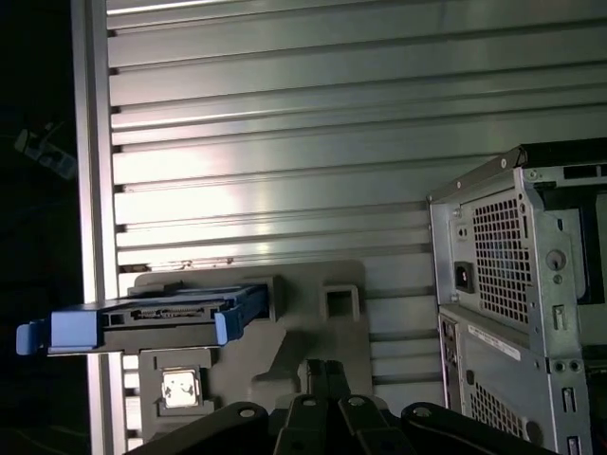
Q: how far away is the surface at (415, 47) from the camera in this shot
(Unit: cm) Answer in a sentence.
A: From where the picture was taken, the surface at (415, 47) is about 35.7 cm away.
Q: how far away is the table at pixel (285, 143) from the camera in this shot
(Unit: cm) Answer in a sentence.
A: From where the picture was taken, the table at pixel (285, 143) is about 36.1 cm away.
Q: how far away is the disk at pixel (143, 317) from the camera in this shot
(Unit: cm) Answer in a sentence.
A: From where the picture was taken, the disk at pixel (143, 317) is about 20.4 cm away.
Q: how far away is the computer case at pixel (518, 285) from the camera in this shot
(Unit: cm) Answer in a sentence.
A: From where the picture was taken, the computer case at pixel (518, 285) is about 22.2 cm away.
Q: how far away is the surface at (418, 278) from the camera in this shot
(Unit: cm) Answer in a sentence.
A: From where the picture was taken, the surface at (418, 278) is about 34.8 cm away.
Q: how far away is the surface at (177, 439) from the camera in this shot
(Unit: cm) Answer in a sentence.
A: From where the picture was taken, the surface at (177, 439) is about 8.9 cm away.
